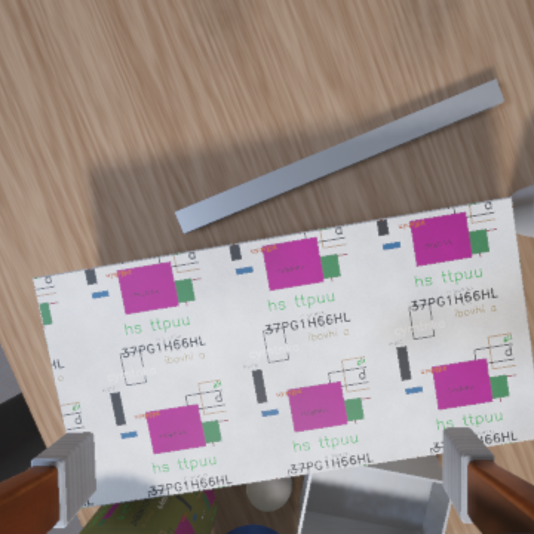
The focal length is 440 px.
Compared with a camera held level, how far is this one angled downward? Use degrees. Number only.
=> 82
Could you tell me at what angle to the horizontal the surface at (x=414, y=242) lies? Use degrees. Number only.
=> 0
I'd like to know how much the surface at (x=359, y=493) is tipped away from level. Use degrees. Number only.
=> 0
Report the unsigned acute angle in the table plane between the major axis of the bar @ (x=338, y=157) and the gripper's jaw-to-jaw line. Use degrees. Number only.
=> 21
